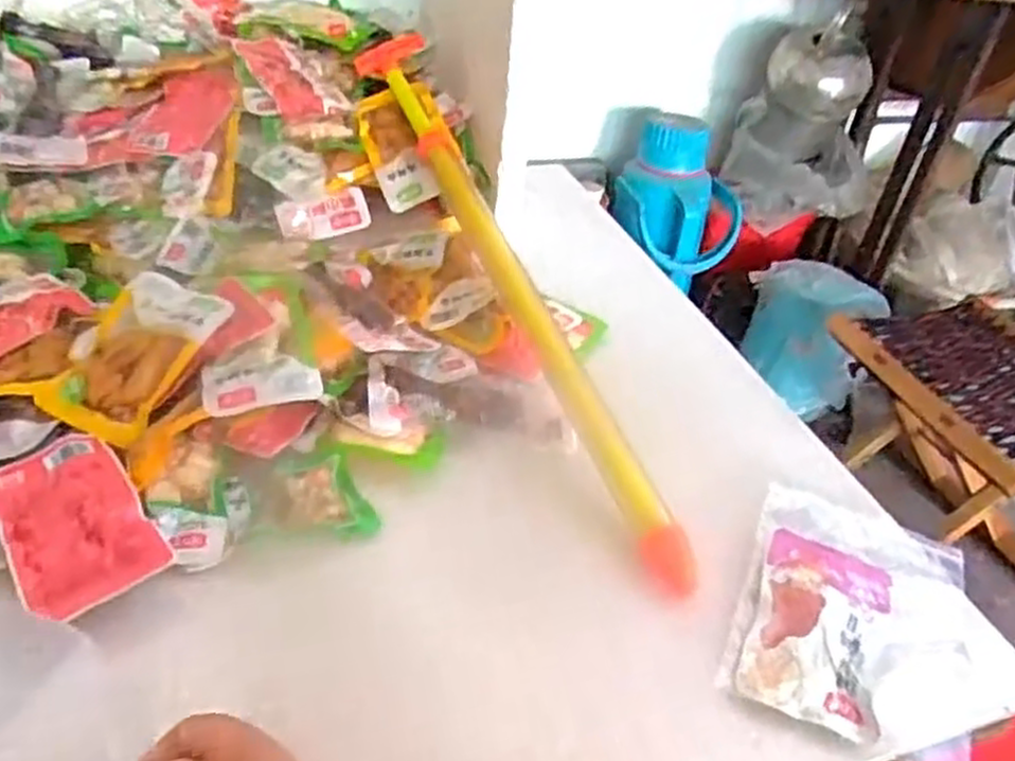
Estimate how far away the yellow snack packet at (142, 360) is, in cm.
59.4
